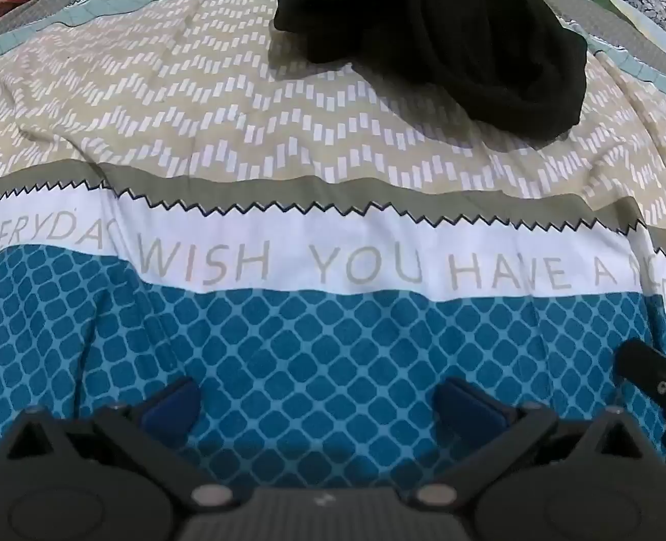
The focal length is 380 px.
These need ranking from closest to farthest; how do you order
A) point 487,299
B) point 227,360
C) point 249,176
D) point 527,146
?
point 227,360
point 487,299
point 249,176
point 527,146

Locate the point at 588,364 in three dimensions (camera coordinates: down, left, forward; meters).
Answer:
(0.041, -0.117, 0.142)

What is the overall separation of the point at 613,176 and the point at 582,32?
0.316 meters

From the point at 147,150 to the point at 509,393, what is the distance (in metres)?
0.216

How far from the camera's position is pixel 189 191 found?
0.177 metres

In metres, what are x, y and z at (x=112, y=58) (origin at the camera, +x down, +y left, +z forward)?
(-0.169, 0.170, 0.227)

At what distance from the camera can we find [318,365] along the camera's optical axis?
0.138 m

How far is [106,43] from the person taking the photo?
0.249 metres

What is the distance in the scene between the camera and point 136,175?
17.8 centimetres

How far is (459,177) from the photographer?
19.4 centimetres

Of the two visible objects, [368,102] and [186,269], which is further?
[368,102]

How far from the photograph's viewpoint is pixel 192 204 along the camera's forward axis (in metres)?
0.173

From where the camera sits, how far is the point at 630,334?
148mm

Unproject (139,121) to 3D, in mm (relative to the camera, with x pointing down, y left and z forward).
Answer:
(-93, 117, 198)

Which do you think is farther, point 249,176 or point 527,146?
point 527,146

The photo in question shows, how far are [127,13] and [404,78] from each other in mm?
305

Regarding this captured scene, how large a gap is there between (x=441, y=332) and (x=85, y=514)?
0.136 m

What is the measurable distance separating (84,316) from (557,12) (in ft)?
1.968

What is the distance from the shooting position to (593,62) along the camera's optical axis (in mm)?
293

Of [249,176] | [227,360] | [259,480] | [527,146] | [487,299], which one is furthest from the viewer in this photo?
[527,146]

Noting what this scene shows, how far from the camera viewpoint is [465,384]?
12.0 centimetres

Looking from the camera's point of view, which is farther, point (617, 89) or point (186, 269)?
point (617, 89)

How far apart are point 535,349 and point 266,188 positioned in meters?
0.145
